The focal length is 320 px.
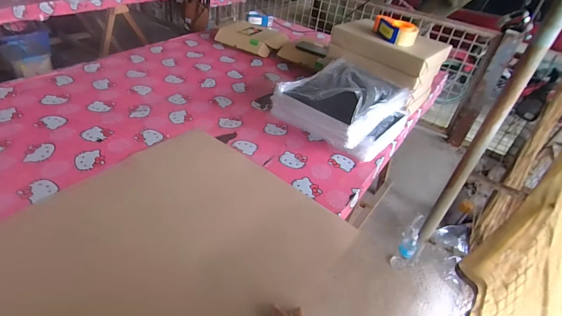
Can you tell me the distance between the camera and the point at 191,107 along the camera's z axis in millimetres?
1185

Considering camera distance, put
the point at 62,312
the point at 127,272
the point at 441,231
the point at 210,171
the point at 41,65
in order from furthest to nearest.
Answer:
the point at 41,65, the point at 441,231, the point at 210,171, the point at 127,272, the point at 62,312

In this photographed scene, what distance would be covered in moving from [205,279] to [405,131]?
0.949 m

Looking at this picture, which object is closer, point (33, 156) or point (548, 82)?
point (33, 156)

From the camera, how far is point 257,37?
5.372 ft

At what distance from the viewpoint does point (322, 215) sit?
821 mm

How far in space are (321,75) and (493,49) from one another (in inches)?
40.99

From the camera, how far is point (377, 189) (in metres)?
2.018

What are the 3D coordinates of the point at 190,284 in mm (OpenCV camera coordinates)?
(-176, 247, 632)

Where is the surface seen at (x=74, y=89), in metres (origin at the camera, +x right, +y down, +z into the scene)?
(-0.776, -0.257, 1.199)

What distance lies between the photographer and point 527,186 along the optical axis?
168.1cm

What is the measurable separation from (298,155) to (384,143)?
0.991 ft

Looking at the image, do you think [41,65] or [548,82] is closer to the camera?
[548,82]

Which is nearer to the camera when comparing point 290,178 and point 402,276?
point 290,178

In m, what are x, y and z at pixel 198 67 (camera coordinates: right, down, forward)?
(-0.380, -0.419, 1.480)

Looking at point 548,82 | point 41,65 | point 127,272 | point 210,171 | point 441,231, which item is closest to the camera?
point 127,272

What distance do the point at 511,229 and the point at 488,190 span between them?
342 millimetres

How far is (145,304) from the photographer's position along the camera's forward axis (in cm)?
60.2

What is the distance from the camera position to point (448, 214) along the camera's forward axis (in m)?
2.207

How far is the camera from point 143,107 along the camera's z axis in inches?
45.01

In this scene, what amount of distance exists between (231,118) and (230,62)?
0.516m

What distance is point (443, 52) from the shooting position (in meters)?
1.227

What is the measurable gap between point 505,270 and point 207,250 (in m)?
1.411
